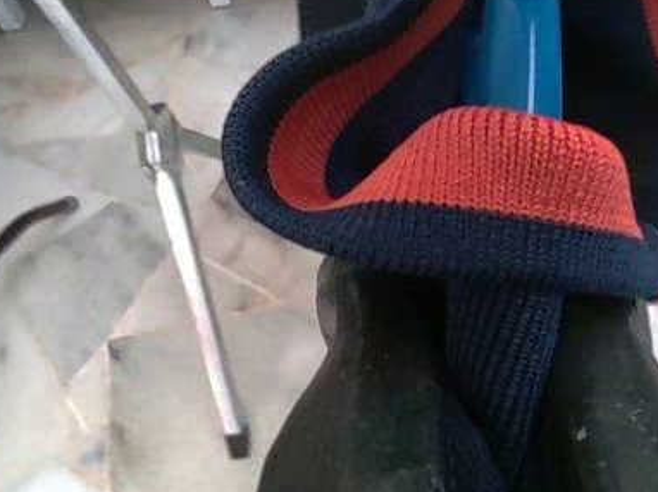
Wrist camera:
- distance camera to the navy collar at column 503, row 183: 6.2 cm
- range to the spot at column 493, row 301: 6.2 cm
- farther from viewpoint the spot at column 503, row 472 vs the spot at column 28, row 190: the spot at column 28, row 190
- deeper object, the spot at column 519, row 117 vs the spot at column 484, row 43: the spot at column 484, row 43
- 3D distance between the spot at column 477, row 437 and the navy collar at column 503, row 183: 2.3 cm
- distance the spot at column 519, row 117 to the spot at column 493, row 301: 1.7 cm
